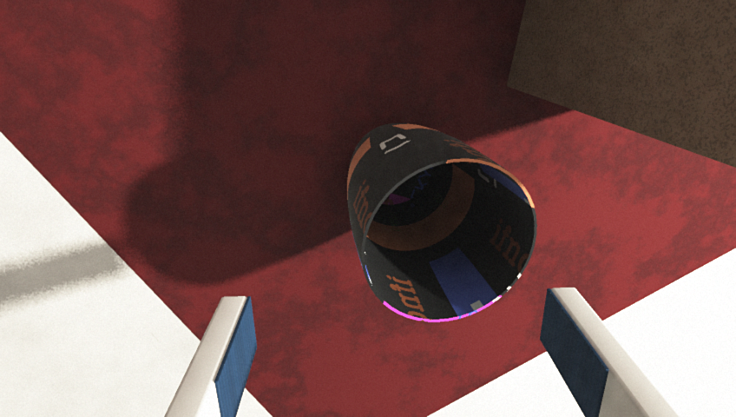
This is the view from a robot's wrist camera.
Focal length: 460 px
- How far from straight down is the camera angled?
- 26 degrees
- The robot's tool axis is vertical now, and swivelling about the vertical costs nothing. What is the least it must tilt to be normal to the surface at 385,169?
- 89 degrees
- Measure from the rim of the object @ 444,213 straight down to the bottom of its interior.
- 9.0 cm
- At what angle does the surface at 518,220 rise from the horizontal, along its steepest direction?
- 89 degrees
